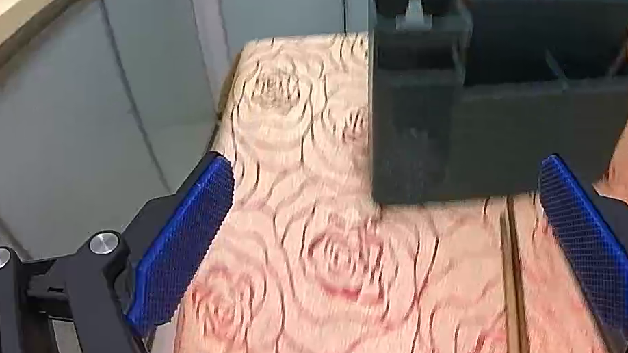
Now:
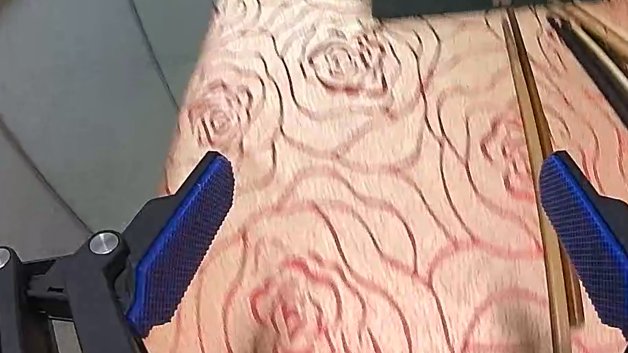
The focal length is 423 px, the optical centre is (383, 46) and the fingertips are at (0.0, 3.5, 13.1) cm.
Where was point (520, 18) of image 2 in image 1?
[519, 211]
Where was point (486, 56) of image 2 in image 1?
[480, 260]
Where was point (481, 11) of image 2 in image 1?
[481, 201]
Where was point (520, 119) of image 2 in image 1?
[504, 333]
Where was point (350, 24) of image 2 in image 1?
[350, 209]
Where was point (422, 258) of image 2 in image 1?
out of view
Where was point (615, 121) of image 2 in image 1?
[591, 334]
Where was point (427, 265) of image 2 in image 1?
out of view
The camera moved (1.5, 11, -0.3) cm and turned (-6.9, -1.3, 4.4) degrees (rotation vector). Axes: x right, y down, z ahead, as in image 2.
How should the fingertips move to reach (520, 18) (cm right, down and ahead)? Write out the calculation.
Same point in image 1: (519, 211)
Lens distortion: too large to triangulate
Depth by eye: about 32.9 cm
Right of the camera: about 11.1 cm
Down from the camera: about -2.2 cm
Offset = (right, down, depth) - fingertips = (11.1, -2.2, 32.9) - (0.0, 3.5, 13.1) = (11.1, -5.7, 19.8) cm
Would the fingertips close on that exact spot? no
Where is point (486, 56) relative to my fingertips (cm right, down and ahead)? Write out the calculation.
Same point in image 1: (480, 260)
Lens distortion: too large to triangulate
Depth by eye: about 29.4 cm
Right of the camera = (x - centre x) * depth / focal length = (486 - 383) * 29.4 / 423 = 7.2 cm
Down from the camera = (y - centre y) * depth / focal length = (56 - 46) * 29.4 / 423 = 0.7 cm
Offset = (right, down, depth) - fingertips = (7.2, 0.7, 29.4) - (0.0, 3.5, 13.1) = (7.2, -2.8, 16.3) cm
Would the fingertips close on that exact spot? no
